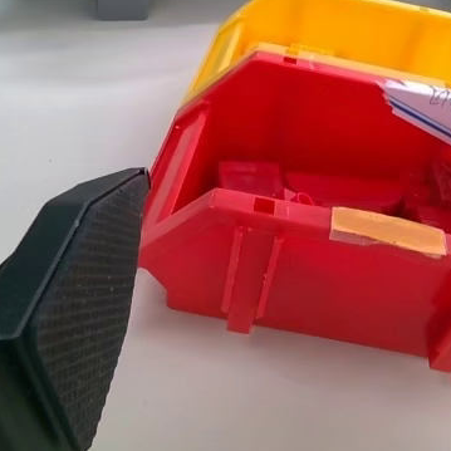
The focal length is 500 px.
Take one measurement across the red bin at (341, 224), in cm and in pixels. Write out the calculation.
Actual size ≈ 12.0 cm
Endpoints: (320, 335), (370, 75)
Size in the image = √((370 − 320)² + (335 − 75)²) = 265 px
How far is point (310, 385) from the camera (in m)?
0.191
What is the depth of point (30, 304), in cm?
5.9
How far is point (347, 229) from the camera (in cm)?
15.8
